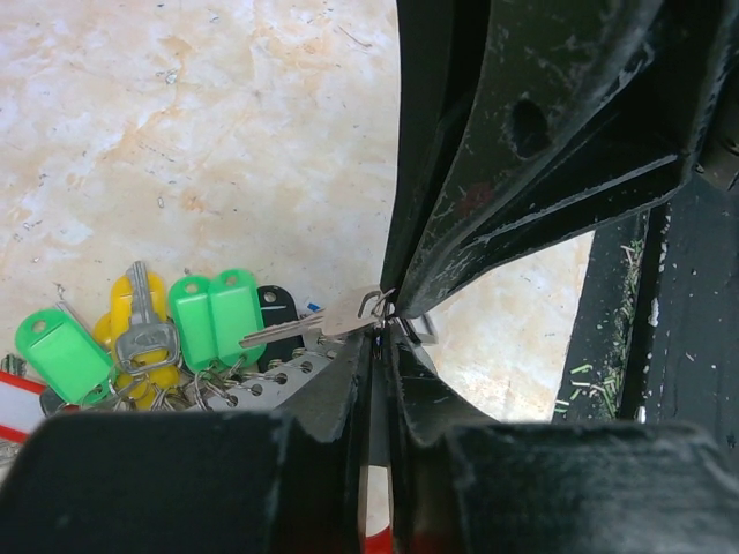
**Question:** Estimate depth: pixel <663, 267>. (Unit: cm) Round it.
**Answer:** about 26 cm

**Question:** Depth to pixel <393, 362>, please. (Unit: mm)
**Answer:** about 109 mm

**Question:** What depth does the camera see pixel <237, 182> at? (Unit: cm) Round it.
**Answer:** about 24 cm

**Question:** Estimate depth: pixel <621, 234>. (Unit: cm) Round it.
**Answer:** about 29 cm

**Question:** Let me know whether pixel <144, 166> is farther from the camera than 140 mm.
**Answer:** yes

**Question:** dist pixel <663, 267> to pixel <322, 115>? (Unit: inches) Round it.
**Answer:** about 9 in

